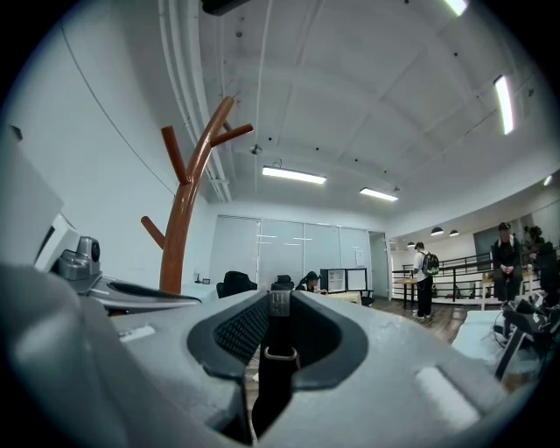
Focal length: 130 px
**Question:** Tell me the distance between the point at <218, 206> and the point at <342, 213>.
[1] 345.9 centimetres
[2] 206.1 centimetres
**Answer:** 1

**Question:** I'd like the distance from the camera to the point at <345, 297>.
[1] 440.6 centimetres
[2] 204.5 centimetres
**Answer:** 2

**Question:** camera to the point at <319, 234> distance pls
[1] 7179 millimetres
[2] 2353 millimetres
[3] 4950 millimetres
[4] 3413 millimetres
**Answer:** 4

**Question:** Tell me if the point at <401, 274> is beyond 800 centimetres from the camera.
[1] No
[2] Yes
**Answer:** 1

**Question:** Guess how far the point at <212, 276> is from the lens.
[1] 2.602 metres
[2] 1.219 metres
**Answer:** 1

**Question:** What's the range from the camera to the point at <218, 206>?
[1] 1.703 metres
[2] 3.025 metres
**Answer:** 2

